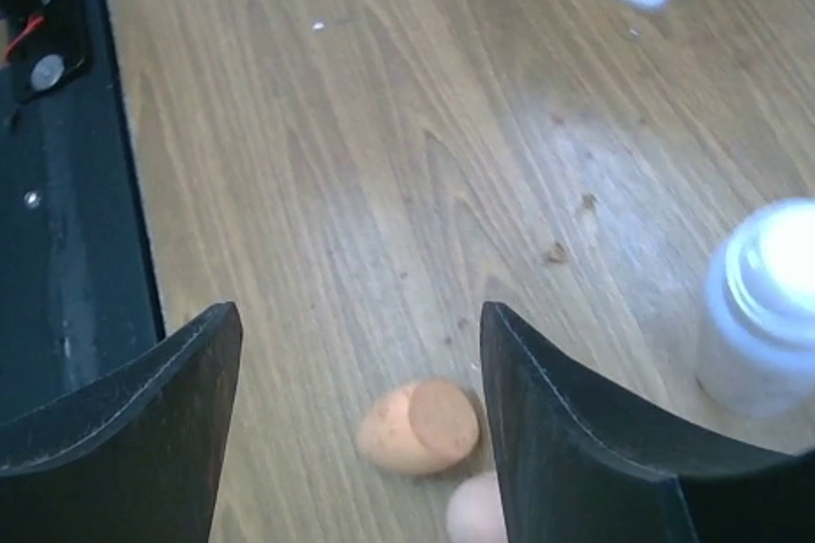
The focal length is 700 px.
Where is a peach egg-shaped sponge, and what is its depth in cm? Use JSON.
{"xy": [422, 427], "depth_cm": 29.0}
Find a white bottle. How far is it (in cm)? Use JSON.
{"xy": [798, 295], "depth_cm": 14.8}
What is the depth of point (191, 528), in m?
0.11
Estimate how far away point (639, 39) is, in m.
0.35
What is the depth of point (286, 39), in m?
0.44
